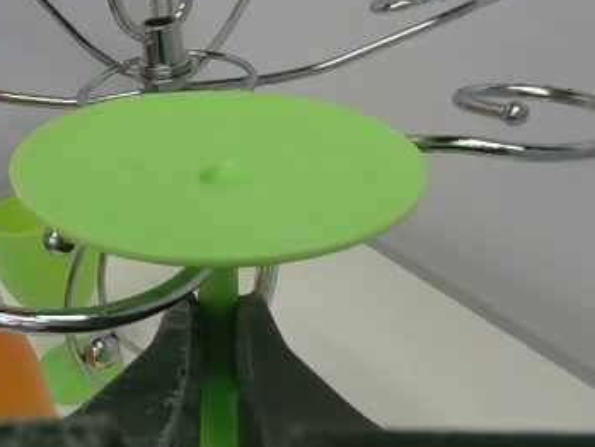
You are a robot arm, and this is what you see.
- the spot at (295, 65) z-depth (millimetres): 730
- Euclidean distance the spot at (115, 145) to the spot at (282, 374) (millimetres): 57
- distance from camera to the spot at (115, 145) (millimetres): 125
- lens-to-spot at (38, 195) distance (millimetres): 106
- the spot at (295, 65) / the spot at (476, 376) distance (millimetres): 378
- estimated depth of the spot at (353, 261) (millimetres): 665
- how much farther the spot at (476, 376) is than the spot at (282, 374) (millimetres): 445
- the spot at (331, 372) z distance from camera (millimetres): 540
